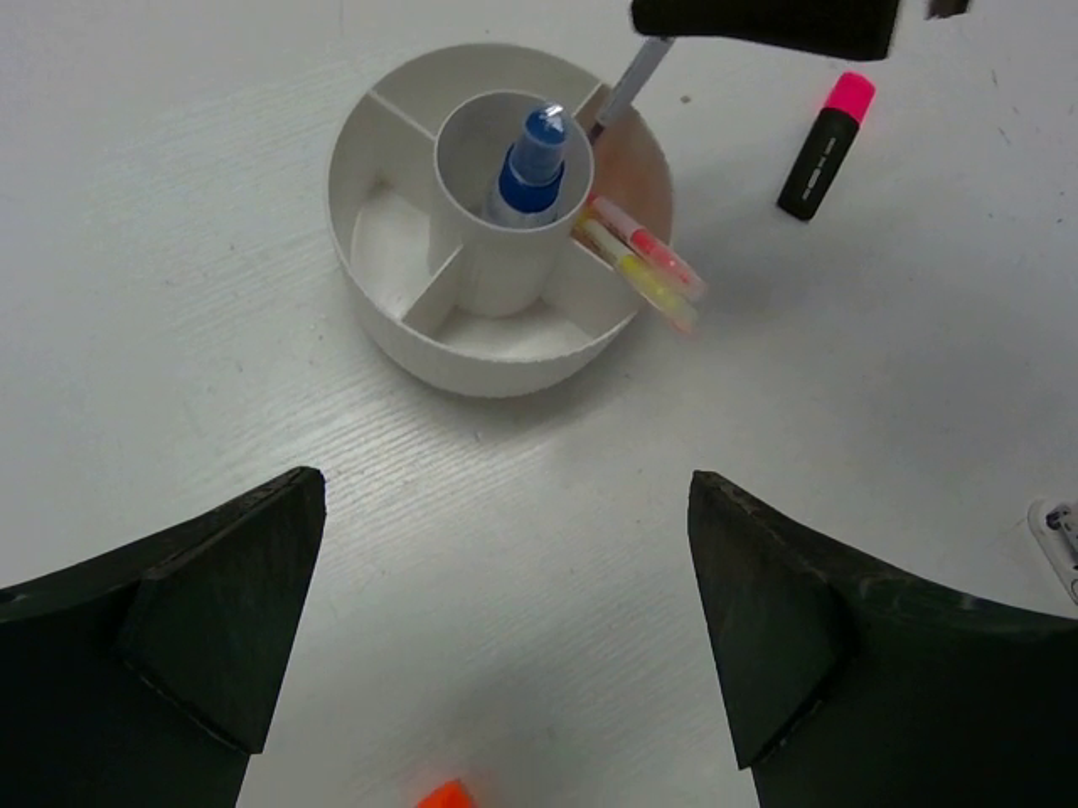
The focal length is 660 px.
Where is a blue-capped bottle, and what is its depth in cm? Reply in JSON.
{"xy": [522, 202], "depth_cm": 24.3}
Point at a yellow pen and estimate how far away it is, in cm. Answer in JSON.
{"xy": [600, 239], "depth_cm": 28.5}
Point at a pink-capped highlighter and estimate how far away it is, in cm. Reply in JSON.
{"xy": [836, 127], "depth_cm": 40.7}
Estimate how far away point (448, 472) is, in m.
0.34
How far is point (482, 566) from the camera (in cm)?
33.6
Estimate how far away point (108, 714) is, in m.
0.07
